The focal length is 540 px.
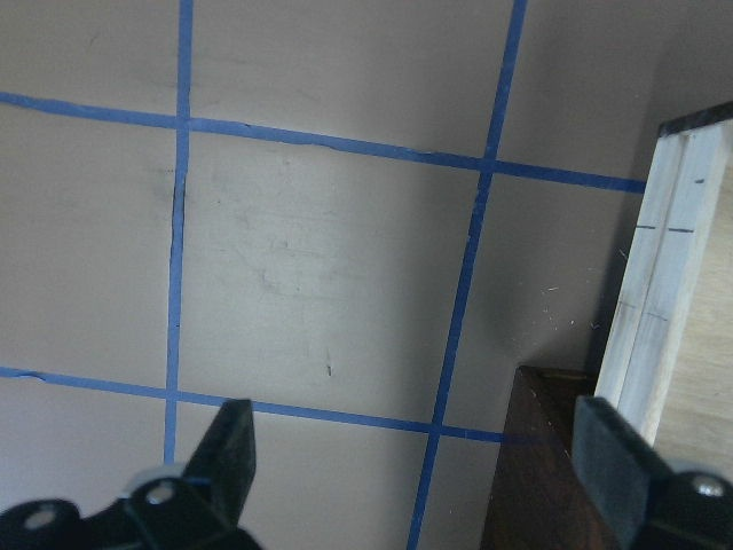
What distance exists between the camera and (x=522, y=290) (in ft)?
1.467

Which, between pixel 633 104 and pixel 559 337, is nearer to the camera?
pixel 633 104

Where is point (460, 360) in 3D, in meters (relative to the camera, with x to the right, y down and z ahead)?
(0.074, 0.075, 0.465)

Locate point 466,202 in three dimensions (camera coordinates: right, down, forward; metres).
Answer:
(0.073, -0.057, 0.428)

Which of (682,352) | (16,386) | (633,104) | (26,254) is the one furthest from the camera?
(16,386)

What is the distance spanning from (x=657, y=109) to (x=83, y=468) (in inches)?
23.04

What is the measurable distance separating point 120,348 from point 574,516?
38.0cm

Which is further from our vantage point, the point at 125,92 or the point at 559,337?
the point at 559,337

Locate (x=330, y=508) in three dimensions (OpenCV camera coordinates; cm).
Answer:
(-4.3, 22.2, 50.8)

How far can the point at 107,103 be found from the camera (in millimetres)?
411

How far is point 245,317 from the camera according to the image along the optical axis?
0.457m

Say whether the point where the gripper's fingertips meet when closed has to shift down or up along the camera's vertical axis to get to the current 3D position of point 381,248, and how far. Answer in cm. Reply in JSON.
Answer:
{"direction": "up", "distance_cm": 6.0}

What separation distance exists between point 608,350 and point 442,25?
0.257 m

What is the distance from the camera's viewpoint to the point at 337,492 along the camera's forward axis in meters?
0.503

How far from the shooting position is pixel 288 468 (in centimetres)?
49.7

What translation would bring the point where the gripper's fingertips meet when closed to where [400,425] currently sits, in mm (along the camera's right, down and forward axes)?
(11, 98, 324)

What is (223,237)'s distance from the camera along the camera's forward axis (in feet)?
1.439

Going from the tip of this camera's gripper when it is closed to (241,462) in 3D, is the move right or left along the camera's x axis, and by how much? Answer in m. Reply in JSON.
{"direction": "left", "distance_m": 0.044}

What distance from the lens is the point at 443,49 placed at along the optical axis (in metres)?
0.398

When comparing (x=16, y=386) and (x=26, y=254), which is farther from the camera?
(x=16, y=386)

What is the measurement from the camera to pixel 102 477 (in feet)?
1.649

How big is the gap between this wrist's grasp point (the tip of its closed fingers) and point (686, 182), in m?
0.224

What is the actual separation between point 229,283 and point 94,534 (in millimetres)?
363

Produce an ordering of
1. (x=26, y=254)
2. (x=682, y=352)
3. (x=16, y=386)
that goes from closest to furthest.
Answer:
1. (x=682, y=352)
2. (x=26, y=254)
3. (x=16, y=386)

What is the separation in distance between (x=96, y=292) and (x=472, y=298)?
0.317m

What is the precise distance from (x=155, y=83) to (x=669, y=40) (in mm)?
386

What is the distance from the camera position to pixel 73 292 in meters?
0.453
